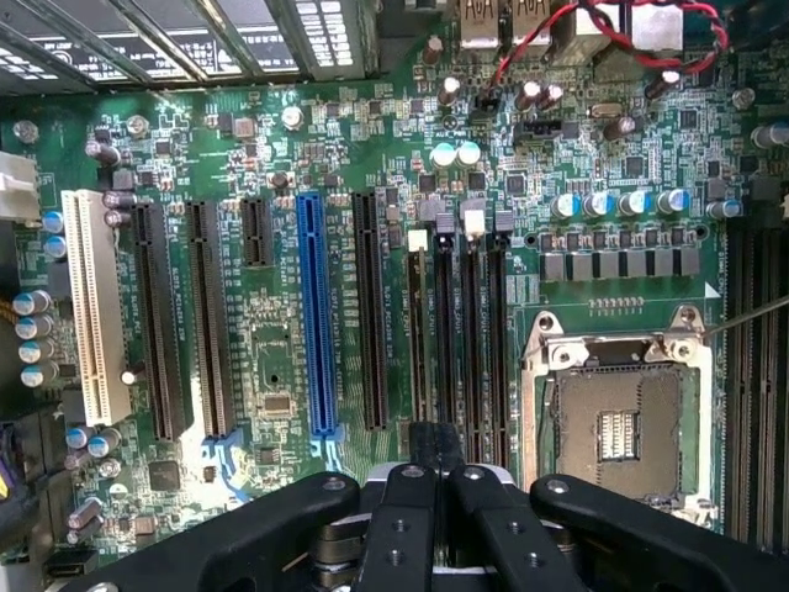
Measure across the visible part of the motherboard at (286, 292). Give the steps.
Actual size ≈ 27.1 cm
Endpoints: (22, 306), (727, 269)
Apparent size = √((727 - 22)² + (306 - 269)²) = 706 px
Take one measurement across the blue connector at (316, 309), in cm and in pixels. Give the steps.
Actual size ≈ 9.2 cm
Endpoints: (308, 193), (325, 436)
Apparent size = √((325 - 308)² + (436 - 193)²) = 244 px
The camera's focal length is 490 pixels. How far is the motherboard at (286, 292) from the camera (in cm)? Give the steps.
Depth = focal length · actual size / apparent size = 490 · 27.1 / 706 = 18.8 cm
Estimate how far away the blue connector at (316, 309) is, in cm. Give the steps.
Depth = focal length · actual size / apparent size = 490 · 9.2 / 244 = 18.5 cm
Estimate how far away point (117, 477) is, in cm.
19.5
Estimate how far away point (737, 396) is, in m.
0.189
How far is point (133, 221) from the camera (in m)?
0.178
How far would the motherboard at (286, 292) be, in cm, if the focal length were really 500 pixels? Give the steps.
Depth = focal length · actual size / apparent size = 500 · 27.1 / 706 = 19.2 cm
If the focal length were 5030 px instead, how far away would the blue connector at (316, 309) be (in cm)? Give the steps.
Depth = focal length · actual size / apparent size = 5030 · 9.2 / 244 = 189.7 cm
